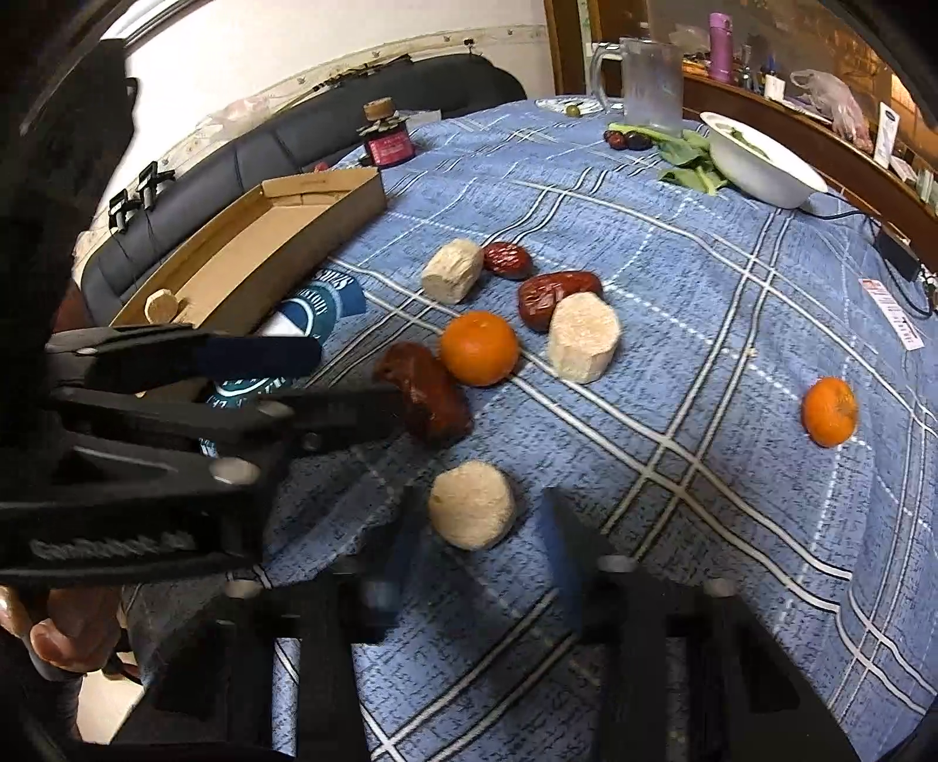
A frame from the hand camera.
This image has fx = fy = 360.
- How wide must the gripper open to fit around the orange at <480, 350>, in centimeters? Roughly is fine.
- roughly 3 cm
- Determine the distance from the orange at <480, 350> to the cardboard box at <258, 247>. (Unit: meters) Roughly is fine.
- Somewhere around 0.29 m.
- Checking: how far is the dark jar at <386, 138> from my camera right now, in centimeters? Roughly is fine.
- Depth: 33 cm.
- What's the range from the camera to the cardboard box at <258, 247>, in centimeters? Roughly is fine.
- Depth: 28 cm.
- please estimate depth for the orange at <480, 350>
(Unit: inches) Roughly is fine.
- About 6 in from the camera.
